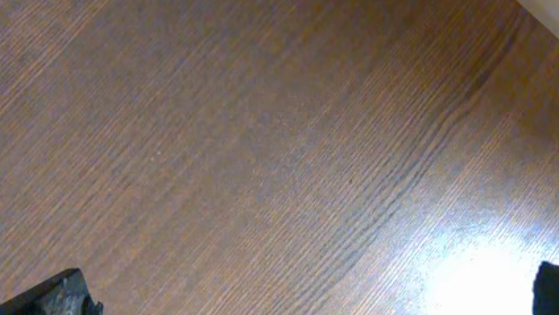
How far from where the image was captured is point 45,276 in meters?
0.314

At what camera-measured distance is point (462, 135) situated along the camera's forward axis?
1.144ft

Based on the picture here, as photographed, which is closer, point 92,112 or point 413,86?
point 92,112

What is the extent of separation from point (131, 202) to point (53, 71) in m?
0.114

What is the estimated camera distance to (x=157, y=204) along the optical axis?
32.3 centimetres

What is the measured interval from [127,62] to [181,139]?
7.2 cm

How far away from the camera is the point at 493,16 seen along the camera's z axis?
358 millimetres

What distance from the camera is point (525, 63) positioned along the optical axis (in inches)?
14.09

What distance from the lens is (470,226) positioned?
0.345 metres

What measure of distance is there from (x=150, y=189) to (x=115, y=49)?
0.362ft

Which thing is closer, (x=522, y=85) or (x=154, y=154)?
(x=154, y=154)

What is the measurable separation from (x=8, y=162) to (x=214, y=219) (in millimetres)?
154

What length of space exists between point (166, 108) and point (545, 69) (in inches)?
12.66

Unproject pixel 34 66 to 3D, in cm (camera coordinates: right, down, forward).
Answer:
(-18.2, -6.8, 32.1)

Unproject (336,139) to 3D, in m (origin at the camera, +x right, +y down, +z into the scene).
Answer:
(0.046, -0.015, 0.339)

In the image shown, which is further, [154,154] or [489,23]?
[489,23]

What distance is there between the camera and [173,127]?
0.327 m

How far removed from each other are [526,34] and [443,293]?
0.232m

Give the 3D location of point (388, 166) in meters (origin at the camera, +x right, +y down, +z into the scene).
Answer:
(0.088, 0.007, 0.341)

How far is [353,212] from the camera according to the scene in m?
0.337

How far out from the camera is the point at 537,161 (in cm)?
35.3
